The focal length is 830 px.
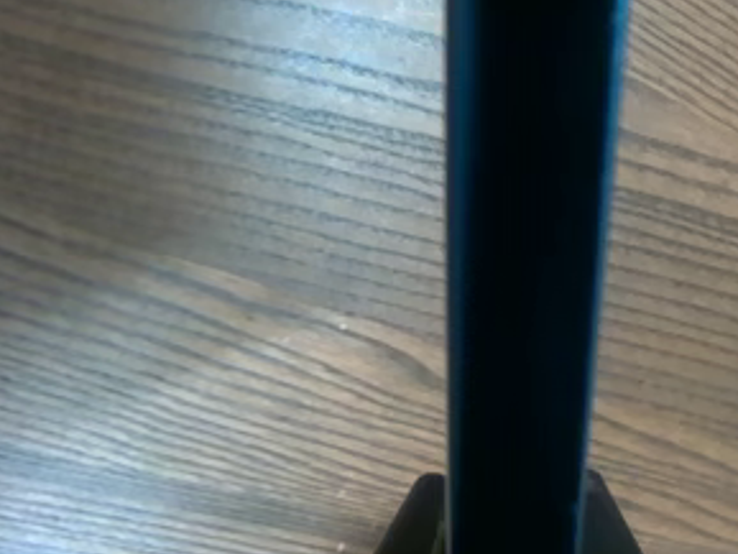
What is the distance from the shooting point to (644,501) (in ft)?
1.17

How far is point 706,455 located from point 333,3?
9.90 inches

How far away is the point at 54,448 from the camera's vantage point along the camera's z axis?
0.28m

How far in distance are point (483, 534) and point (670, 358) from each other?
0.971 ft

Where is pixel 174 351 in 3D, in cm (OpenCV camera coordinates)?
(-6.1, 2.3, 27.9)

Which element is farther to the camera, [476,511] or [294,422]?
[294,422]

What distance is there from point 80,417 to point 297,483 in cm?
7.7

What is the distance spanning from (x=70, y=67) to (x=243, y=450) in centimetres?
13.6

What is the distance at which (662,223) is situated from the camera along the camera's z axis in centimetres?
31.7

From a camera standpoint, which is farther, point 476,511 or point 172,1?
point 172,1

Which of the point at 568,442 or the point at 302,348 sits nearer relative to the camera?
the point at 568,442

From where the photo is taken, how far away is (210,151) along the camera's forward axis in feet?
0.86

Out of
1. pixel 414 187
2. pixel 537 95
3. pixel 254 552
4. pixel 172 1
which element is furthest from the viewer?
pixel 254 552

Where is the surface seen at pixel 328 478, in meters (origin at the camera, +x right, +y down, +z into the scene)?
(-0.013, 0.072, 0.309)

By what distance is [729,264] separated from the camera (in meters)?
0.33

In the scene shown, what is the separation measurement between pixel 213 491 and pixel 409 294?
0.10 meters

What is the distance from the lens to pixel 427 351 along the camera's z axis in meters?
0.30

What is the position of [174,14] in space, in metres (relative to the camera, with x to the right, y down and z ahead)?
(-0.056, -0.078, 0.248)

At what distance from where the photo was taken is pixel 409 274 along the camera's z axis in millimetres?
294

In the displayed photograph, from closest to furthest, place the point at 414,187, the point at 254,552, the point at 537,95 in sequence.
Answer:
the point at 537,95 < the point at 414,187 < the point at 254,552

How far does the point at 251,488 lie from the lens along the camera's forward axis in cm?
30.1

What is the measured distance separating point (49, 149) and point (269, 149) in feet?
0.21

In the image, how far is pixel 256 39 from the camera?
25.6cm
